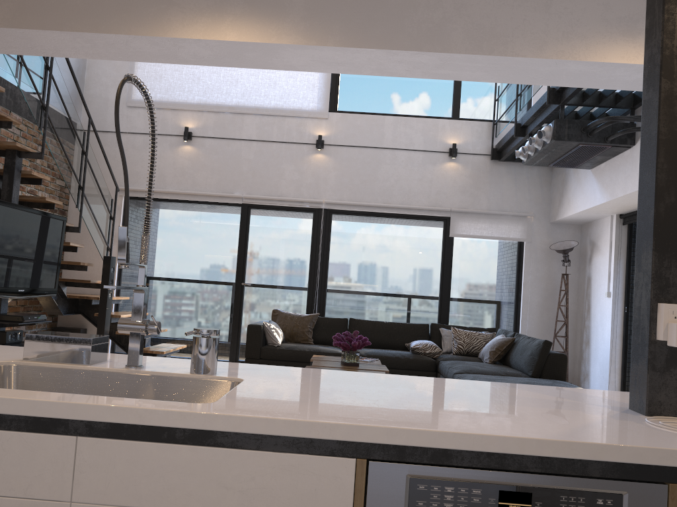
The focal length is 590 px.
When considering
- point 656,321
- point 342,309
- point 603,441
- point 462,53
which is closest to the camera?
point 603,441

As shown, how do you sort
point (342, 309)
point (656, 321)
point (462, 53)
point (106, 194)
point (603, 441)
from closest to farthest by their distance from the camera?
point (603, 441) < point (656, 321) < point (462, 53) < point (106, 194) < point (342, 309)

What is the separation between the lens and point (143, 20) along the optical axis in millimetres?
3019

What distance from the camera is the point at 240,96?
7600 millimetres

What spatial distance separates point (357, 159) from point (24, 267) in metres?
4.10

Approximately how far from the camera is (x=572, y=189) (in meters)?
6.67

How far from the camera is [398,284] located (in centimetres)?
751

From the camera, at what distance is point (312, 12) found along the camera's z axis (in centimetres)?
300

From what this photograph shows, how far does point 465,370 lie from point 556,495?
4.17 m

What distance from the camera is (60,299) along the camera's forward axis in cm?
662

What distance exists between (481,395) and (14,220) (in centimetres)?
443

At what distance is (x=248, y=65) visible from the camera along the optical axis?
10.9 ft

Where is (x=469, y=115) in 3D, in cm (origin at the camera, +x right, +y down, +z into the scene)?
(170, -190, 758)

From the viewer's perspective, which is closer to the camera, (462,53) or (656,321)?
(656,321)

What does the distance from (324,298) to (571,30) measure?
5.02 m

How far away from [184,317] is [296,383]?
6.18 metres

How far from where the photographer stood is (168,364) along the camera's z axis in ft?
6.11

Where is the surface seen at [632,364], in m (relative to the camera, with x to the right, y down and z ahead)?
(0.81, 0.28, 1.61)

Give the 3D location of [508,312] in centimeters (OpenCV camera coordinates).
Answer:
(216, 64, 744)

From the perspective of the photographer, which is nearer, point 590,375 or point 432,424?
point 432,424

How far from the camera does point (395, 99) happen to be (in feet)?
25.0

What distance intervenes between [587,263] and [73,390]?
21.7 feet

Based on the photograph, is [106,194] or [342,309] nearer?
[106,194]
